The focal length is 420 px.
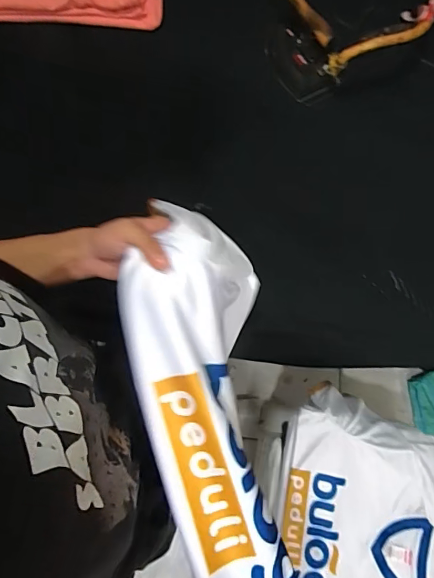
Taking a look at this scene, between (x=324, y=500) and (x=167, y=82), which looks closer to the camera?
(x=167, y=82)

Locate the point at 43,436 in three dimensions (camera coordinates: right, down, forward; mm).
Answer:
(-112, 94, 281)

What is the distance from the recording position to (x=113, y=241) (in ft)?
1.46

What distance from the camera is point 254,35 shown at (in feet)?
2.90

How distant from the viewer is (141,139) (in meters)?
1.01

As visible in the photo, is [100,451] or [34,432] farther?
[100,451]

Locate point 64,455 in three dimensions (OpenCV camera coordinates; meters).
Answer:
(-0.102, 0.110, 0.293)

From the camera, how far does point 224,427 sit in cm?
44.5

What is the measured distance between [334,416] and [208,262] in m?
0.70

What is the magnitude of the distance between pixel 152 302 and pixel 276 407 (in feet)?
3.54

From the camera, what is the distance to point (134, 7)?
79.2 cm

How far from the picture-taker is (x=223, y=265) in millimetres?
474

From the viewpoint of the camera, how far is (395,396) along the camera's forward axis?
1.44 metres

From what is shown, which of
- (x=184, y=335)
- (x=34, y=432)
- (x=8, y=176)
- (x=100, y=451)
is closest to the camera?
(x=34, y=432)

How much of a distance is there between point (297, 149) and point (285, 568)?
728 millimetres

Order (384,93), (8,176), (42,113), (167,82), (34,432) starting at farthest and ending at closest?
1. (8,176)
2. (42,113)
3. (167,82)
4. (384,93)
5. (34,432)

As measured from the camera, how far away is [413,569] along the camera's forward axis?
0.93 metres

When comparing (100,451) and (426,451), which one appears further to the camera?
(426,451)

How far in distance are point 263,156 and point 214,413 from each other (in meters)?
0.66

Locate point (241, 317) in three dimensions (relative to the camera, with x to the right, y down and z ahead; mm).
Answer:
(42, 45, 713)

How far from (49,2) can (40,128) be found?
0.30 meters

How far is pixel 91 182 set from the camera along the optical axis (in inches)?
43.49

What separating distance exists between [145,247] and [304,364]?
1110 mm
